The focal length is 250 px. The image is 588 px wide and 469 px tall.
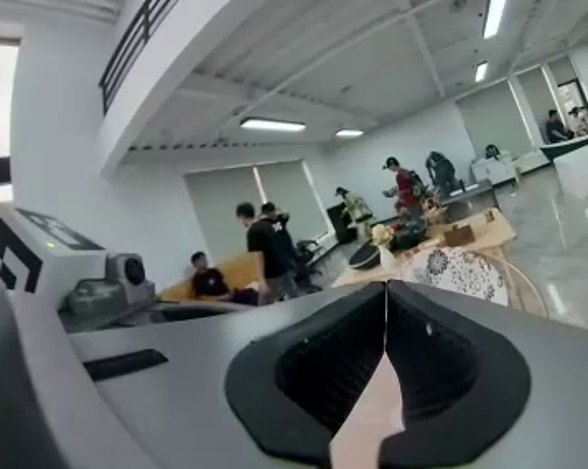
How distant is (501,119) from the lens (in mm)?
3262

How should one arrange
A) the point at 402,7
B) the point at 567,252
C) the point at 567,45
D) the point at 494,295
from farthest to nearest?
the point at 567,45 > the point at 567,252 > the point at 402,7 > the point at 494,295

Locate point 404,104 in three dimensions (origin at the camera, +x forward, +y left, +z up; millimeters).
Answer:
(3986, -2030, 2469)

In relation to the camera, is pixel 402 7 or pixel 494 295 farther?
pixel 402 7

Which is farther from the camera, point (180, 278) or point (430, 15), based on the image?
point (180, 278)

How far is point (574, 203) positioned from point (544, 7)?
2.871 meters

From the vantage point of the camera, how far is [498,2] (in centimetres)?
104.0

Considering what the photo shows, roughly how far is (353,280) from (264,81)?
2334mm

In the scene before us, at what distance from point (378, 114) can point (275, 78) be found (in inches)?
99.65

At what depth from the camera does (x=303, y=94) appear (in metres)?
3.168

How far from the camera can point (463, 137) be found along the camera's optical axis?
3693mm

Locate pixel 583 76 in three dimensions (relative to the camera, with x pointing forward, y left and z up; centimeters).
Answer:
(186.9, -523.6, 264.9)

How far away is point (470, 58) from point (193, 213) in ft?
17.788

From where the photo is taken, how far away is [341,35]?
1920 millimetres

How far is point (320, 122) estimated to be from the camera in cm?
427.4

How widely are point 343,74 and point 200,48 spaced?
2042mm

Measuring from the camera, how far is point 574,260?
4.512 ft

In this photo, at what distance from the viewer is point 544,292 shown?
1401 millimetres

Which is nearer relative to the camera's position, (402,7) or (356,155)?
(402,7)

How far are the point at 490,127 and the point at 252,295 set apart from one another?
5106 mm

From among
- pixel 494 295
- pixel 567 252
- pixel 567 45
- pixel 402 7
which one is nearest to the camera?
pixel 494 295

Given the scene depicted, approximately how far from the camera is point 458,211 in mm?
2945

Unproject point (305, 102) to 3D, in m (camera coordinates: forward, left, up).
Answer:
(3.282, -0.078, 1.853)
